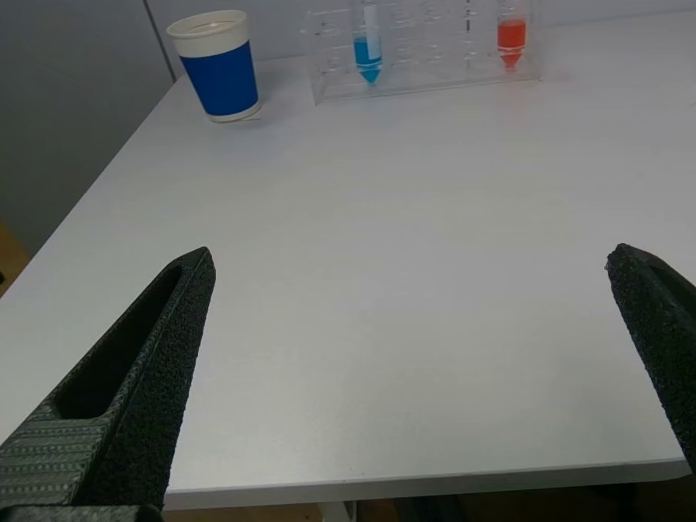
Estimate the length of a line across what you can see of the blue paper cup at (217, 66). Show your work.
Physical size ≈ 6.5 cm
Endpoints: (186, 71), (251, 62)
Size in pixels = sqrt((251 - 186)^2 + (71 - 62)^2) = 66 px
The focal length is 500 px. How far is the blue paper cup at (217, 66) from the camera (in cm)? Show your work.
Depth = focal length * physical size / size in pixels = 500 * 6.5 / 66 = 49.2 cm
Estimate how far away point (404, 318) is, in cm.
29.1
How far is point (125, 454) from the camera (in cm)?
7.7
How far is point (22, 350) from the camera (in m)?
0.31
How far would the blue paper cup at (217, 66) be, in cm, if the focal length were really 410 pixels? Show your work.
Depth = focal length * physical size / size in pixels = 410 * 6.5 / 66 = 40.4 cm
